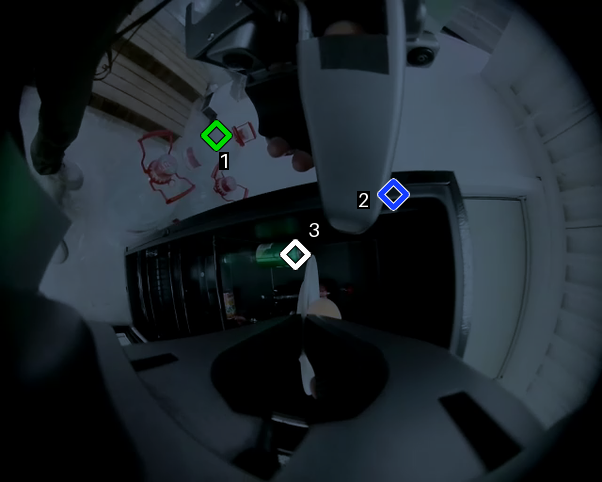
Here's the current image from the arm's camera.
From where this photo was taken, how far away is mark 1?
69.6 centimeters.
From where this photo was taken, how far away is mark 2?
13.8 centimeters.
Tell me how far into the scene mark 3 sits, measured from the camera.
32.9 centimeters.
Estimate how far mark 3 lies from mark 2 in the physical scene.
23.9 centimeters.
